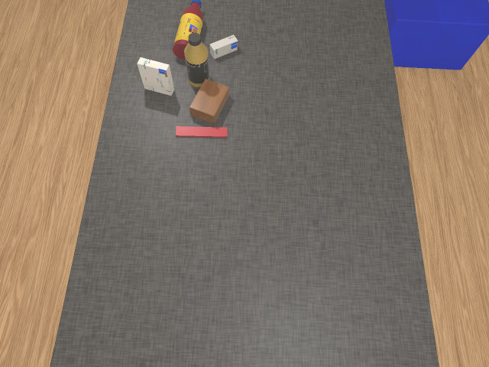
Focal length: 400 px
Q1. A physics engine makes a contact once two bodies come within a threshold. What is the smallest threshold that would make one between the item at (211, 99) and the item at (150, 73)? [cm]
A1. 7.2

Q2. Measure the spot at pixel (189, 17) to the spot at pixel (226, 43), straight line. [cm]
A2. 12.5

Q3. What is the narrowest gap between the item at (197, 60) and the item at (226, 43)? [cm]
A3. 5.0

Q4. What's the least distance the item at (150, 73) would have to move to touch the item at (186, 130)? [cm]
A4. 10.0

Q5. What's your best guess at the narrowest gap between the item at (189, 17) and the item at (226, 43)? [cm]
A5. 3.5

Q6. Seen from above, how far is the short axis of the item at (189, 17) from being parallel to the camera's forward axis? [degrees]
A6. 82

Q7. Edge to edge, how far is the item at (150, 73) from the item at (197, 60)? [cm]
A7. 4.6

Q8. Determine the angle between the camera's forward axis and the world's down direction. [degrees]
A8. 24

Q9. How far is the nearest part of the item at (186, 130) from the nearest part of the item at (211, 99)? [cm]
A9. 1.3

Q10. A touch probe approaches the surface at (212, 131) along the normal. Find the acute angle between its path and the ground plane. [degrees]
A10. 89

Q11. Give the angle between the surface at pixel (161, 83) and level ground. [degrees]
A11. 90

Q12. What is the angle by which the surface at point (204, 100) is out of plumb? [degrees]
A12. 90

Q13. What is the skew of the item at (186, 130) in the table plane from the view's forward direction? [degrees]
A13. 86

